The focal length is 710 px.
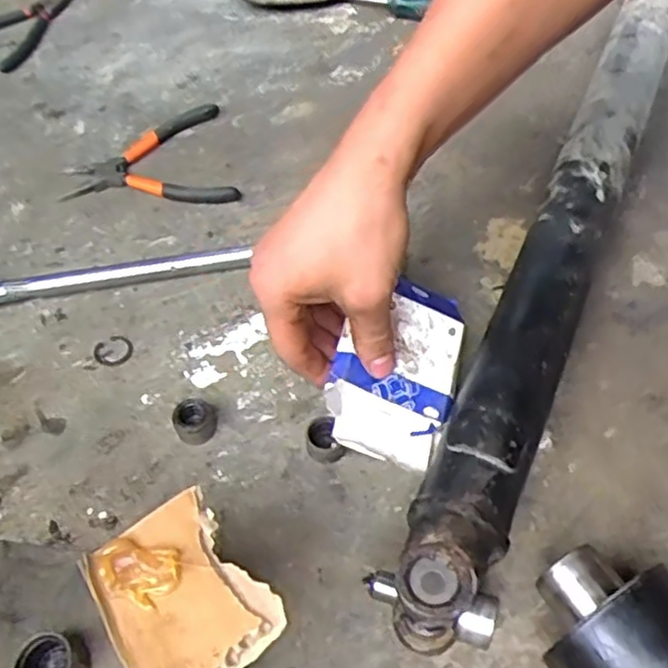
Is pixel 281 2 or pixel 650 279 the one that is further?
pixel 281 2

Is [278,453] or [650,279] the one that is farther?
[650,279]

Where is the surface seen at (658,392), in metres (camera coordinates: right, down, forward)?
(0.201, 0.036, 0.443)

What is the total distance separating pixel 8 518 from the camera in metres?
0.41

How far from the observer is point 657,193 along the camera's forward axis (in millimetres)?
536

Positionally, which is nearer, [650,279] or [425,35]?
[425,35]

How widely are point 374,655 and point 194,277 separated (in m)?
0.28

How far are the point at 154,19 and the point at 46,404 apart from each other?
0.40m

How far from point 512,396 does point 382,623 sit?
0.450 ft

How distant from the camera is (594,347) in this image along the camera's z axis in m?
0.47

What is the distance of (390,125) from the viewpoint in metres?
0.34

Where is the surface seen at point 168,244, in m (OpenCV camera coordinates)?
(-0.124, -0.067, 0.535)

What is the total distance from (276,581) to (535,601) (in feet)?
0.45

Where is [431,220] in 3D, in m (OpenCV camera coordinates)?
(0.073, -0.085, 0.537)

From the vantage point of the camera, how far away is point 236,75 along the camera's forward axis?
2.060ft

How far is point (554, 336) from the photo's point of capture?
41.2cm

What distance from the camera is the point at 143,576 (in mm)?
291

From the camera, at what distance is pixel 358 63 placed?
0.63 metres

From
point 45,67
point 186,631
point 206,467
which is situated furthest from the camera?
point 45,67

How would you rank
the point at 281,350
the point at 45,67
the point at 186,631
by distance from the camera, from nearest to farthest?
the point at 186,631 < the point at 281,350 < the point at 45,67

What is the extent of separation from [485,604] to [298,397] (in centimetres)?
17.6

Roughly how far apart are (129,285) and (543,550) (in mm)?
322

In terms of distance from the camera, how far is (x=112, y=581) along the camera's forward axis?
0.954ft
